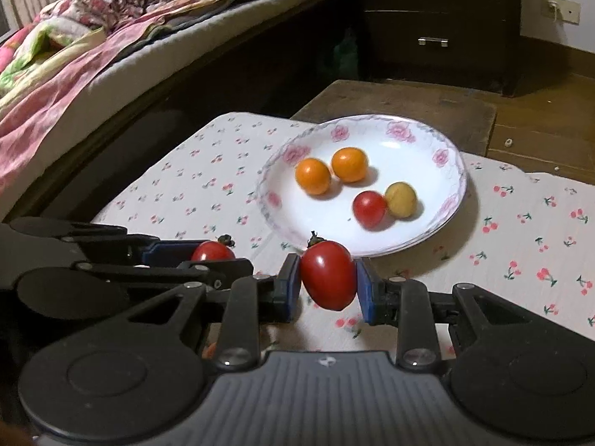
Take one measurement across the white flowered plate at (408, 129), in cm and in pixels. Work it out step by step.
Physical size ≈ 18.2 cm
Opposite edges: (257, 186), (467, 186)
Apparent size = 467 - 257 = 210 px
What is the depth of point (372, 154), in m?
0.33
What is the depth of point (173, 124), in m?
0.47
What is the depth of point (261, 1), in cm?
58.7
